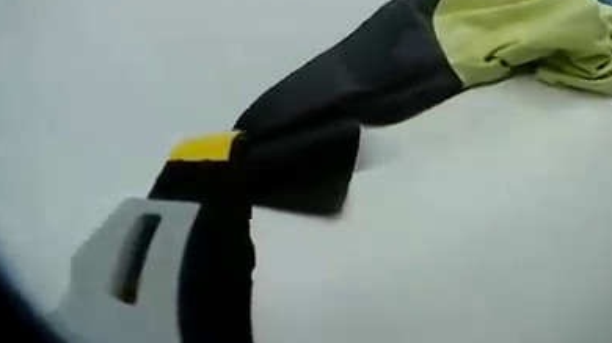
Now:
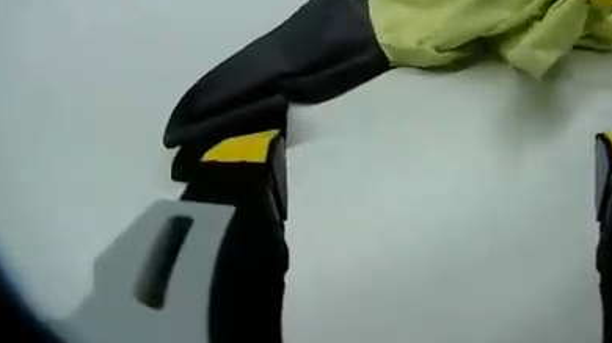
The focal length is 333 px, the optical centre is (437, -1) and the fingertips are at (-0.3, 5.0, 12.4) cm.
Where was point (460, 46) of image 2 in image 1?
[524, 65]
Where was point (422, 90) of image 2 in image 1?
[488, 109]
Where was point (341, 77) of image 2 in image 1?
[415, 99]
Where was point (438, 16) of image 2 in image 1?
[503, 37]
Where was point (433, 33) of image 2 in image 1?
[499, 54]
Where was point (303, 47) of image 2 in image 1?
[370, 65]
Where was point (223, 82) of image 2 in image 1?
[286, 100]
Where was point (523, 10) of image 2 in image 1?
[585, 34]
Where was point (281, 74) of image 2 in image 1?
[350, 94]
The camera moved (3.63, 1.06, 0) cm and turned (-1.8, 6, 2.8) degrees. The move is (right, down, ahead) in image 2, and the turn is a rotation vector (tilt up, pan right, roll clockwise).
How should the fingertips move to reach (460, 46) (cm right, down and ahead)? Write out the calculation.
Same point in image 1: (524, 65)
Lens distortion: too large to triangulate
Depth by eye: about 31.2 cm
Right of the camera = (x - centre x) * depth / focal length = (460 - 437) * 31.2 / 333 = 2.2 cm
Down from the camera = (y - centre y) * depth / focal length = (46 - (-1)) * 31.2 / 333 = 4.4 cm
From the fingertips = (right, down, depth) - fingertips = (2.2, 4.4, 31.2) - (-0.3, 5.0, 12.4) = (2.5, -0.6, 18.8) cm
Would closing now pinch that exact spot? no
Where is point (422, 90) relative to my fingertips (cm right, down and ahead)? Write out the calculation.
Same point in image 1: (488, 109)
Lens distortion: too large to triangulate
Depth by eye: about 27.3 cm
Right of the camera: about -1.2 cm
Down from the camera: about 7.7 cm
From the fingertips = (right, down, depth) - fingertips = (-1.2, 7.7, 27.3) - (-0.3, 5.0, 12.4) = (-0.9, 2.7, 14.9) cm
Would closing now pinch that exact spot? no
